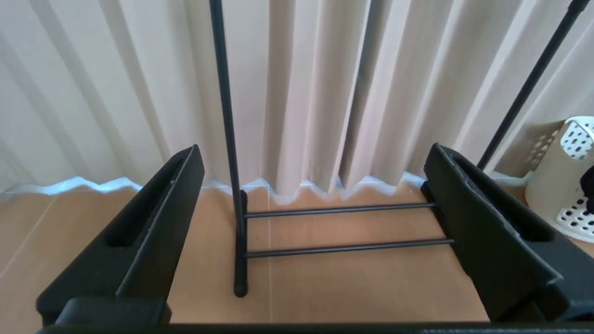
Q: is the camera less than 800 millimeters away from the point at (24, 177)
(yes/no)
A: no
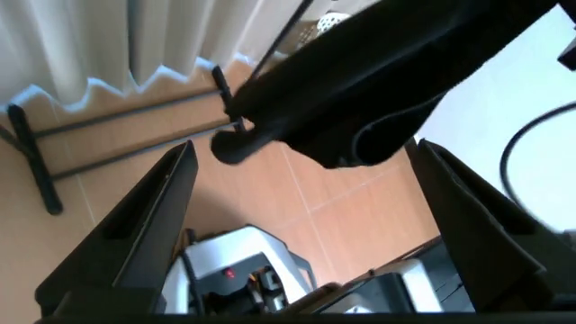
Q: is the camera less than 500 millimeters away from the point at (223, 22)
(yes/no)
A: no
